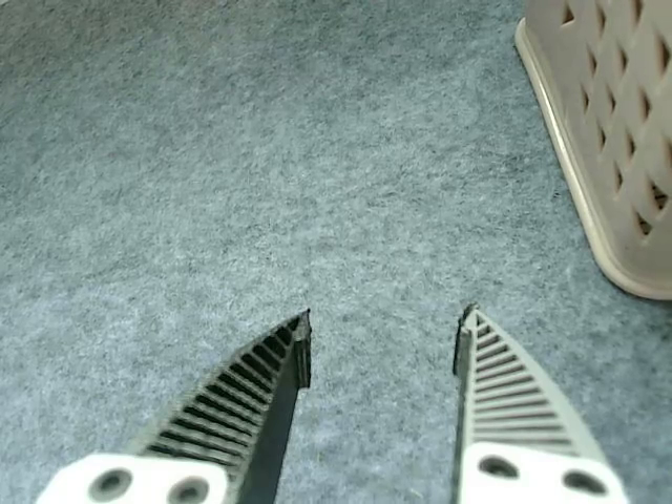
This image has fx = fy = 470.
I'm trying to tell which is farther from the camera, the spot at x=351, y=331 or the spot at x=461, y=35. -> The spot at x=461, y=35 is further away.
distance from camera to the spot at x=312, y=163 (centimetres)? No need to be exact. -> Looks like 22 centimetres.
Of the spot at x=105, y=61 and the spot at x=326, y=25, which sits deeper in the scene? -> The spot at x=105, y=61 lies farther out.
